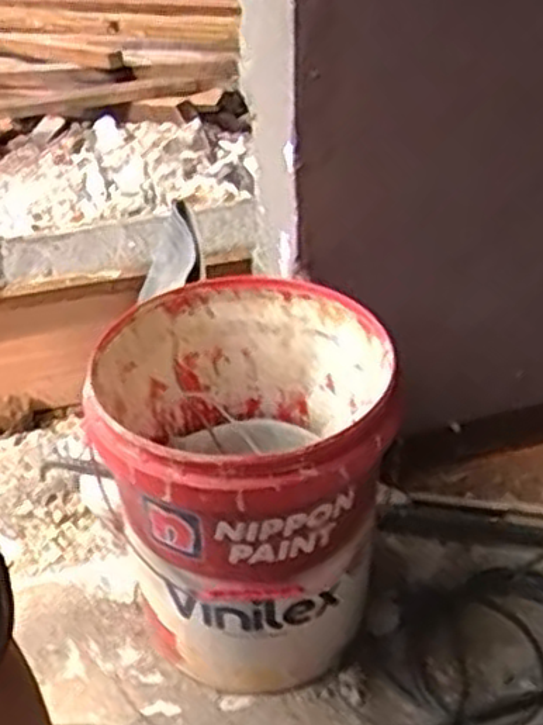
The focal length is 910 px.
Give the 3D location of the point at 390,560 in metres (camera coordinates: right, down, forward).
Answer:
(0.151, 0.256, 1.198)

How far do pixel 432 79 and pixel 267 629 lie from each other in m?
0.644

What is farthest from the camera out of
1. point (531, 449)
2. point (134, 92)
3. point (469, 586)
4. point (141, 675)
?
point (134, 92)

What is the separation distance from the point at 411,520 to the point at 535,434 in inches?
10.54

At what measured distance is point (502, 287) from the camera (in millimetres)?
1271

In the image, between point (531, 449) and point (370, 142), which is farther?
point (531, 449)

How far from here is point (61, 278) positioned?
1.422 m

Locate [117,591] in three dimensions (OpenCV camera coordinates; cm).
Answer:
(-20.0, 29.7, 117.4)

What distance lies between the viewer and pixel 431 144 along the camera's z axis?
1131 millimetres

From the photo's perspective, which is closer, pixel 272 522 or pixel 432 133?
pixel 272 522

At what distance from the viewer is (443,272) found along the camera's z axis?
1.298 meters

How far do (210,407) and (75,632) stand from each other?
0.323 meters

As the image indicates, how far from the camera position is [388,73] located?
108.6 centimetres

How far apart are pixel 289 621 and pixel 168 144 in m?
1.269

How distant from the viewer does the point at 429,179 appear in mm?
1180

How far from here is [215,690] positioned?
103.7 cm

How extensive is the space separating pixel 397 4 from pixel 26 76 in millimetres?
1405

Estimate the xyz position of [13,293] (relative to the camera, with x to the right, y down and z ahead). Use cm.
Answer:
(-41.0, -10.9, 141.8)

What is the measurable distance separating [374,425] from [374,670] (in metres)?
0.357

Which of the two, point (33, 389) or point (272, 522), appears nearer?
point (272, 522)

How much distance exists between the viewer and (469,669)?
106.9 cm

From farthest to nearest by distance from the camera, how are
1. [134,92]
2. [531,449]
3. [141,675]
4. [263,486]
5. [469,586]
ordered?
[134,92] > [531,449] > [469,586] > [141,675] > [263,486]

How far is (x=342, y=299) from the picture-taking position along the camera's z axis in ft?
3.301
